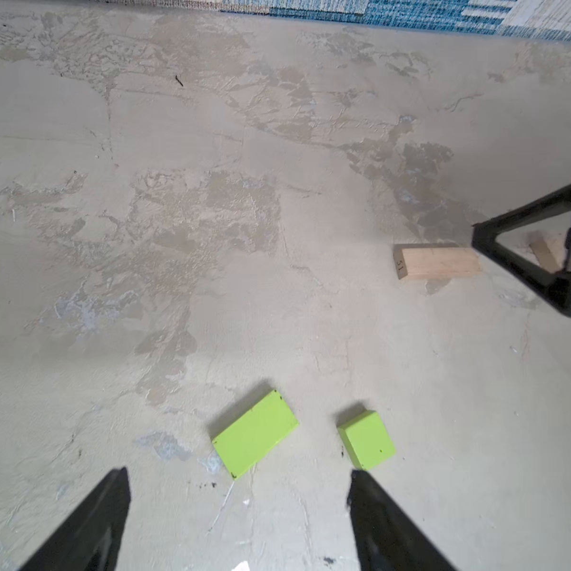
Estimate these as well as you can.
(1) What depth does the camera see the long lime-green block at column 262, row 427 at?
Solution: About 236 millimeters.
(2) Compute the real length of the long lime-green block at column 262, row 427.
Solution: About 59 millimeters.
